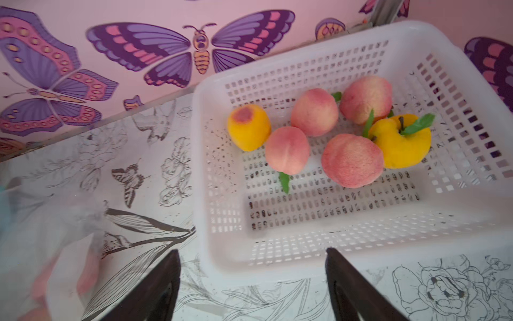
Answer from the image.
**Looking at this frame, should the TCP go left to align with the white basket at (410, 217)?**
nope

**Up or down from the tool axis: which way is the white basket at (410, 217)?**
You'd move down.

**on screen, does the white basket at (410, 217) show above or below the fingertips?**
The white basket at (410, 217) appears above the fingertips in the picture.

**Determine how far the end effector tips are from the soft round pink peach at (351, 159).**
Close to 19 cm.

